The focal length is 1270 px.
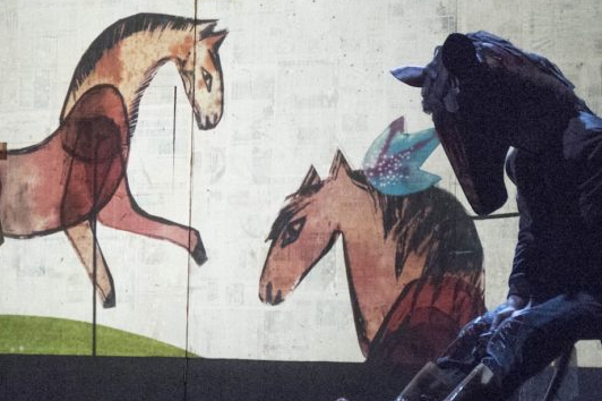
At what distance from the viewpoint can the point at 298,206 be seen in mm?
6129

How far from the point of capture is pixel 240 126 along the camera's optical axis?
20.5ft

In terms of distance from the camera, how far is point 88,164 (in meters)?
6.51

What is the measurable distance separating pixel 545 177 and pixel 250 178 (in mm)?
2635

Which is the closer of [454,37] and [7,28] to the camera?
[454,37]

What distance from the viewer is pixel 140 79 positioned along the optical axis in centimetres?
643

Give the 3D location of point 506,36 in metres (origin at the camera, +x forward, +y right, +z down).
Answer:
(5.83, 0.95, -0.76)

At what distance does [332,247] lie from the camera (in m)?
6.05

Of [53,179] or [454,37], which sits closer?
[454,37]

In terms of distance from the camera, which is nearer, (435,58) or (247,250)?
(435,58)

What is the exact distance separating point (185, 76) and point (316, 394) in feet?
5.56

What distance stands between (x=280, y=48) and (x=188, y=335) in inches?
58.0

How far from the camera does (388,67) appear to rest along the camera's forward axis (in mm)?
6048

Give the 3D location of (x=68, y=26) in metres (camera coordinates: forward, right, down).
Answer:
(6.61, -1.19, -0.89)

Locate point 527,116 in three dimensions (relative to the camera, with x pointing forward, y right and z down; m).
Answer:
(3.75, 0.68, -0.25)

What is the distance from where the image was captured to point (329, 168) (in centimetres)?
609

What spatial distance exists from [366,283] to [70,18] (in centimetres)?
209

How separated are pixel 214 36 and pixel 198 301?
1.31 metres

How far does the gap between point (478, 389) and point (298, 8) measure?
3112mm

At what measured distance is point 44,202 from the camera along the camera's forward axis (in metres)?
6.59

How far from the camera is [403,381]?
19.4ft
